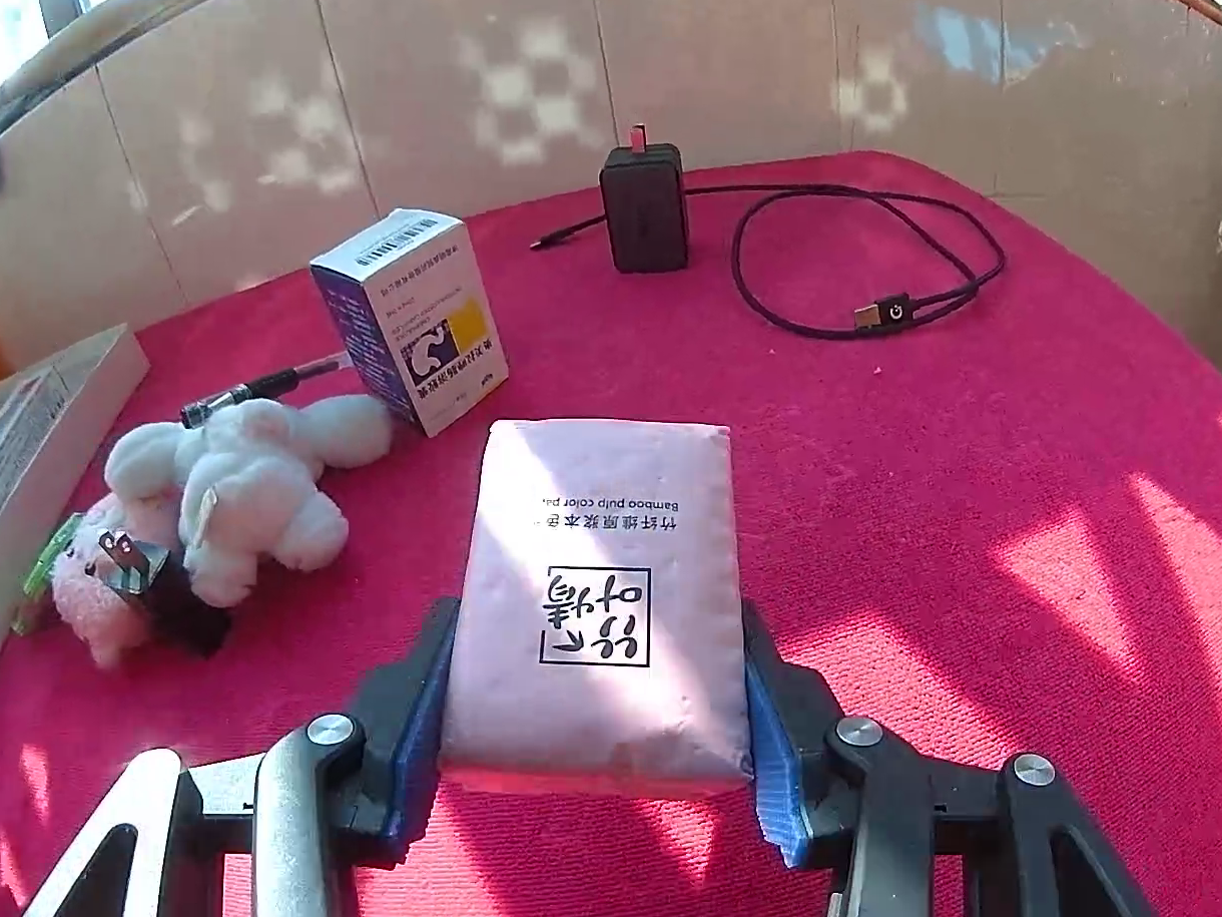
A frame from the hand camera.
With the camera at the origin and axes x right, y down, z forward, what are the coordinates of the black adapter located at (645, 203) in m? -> (0.029, -0.138, 0.303)
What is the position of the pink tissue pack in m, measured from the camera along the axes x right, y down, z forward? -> (0.001, 0.033, 0.095)
